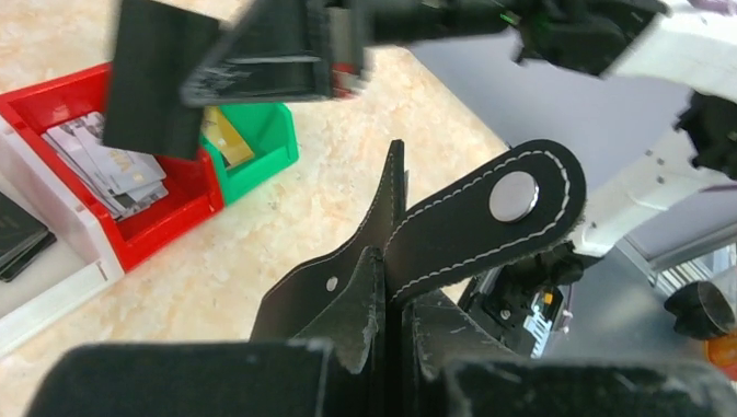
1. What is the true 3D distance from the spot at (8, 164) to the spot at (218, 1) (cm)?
40cm.
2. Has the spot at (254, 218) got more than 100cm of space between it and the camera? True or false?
False.
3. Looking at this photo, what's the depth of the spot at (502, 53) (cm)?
86cm.
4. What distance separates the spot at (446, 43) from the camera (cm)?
91cm.
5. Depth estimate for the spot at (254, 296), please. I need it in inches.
21in.
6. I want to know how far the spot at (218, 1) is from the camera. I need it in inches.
28in.
